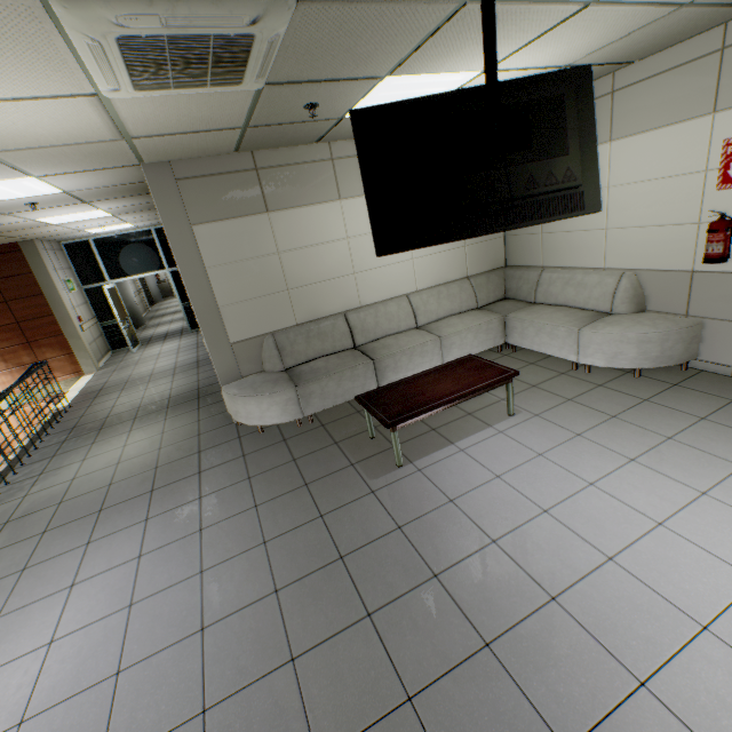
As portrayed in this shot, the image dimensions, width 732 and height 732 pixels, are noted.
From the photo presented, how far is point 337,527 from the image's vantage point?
302 centimetres

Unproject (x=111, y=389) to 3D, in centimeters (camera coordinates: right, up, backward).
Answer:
(-540, -50, -777)

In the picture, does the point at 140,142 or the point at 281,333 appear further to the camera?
the point at 281,333

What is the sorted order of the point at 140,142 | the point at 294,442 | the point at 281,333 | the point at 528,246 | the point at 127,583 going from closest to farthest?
1. the point at 127,583
2. the point at 140,142
3. the point at 294,442
4. the point at 281,333
5. the point at 528,246

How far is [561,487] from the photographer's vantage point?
117 inches

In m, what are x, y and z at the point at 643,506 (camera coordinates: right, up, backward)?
(2.02, -1.02, -2.67)

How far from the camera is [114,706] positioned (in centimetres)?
209

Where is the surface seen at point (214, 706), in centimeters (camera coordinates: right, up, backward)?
(-83, -186, -200)

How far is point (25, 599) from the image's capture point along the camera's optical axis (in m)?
2.92

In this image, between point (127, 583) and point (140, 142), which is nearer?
point (127, 583)

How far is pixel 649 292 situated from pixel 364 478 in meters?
4.12

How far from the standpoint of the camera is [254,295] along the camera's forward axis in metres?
4.86

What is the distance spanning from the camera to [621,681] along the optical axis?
1775 millimetres

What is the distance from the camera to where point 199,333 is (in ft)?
38.0

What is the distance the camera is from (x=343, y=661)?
2082 mm

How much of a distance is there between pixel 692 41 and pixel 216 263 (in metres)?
5.39

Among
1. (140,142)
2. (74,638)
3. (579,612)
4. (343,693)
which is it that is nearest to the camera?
(343,693)

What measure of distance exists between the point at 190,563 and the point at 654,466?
12.7ft

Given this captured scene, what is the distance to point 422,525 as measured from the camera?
2.88 metres

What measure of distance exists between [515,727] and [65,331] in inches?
439

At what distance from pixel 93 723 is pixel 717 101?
6.72 m

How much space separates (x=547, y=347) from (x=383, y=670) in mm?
4269

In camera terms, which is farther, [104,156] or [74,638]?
[104,156]
